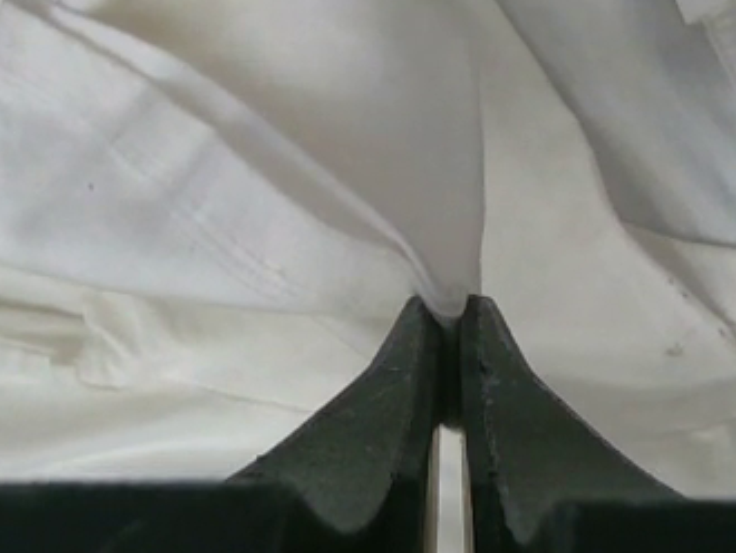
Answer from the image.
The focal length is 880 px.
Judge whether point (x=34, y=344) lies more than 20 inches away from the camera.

no

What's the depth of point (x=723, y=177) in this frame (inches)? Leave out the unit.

7.9

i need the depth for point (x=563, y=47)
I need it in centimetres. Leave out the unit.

21.3

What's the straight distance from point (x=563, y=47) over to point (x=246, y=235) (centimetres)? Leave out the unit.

9.8

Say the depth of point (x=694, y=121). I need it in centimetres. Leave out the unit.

20.0

